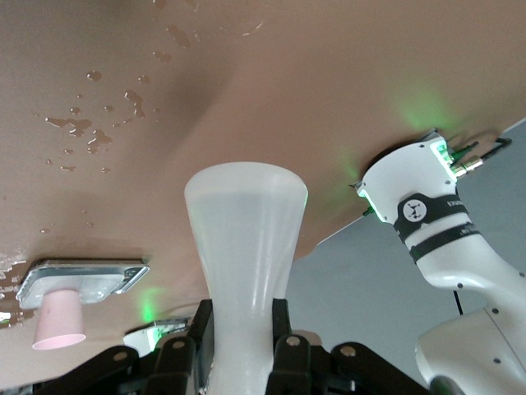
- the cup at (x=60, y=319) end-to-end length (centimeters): 9.6
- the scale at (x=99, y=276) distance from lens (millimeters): 571
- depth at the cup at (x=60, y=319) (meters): 0.529
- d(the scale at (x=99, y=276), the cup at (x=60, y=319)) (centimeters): 8.8
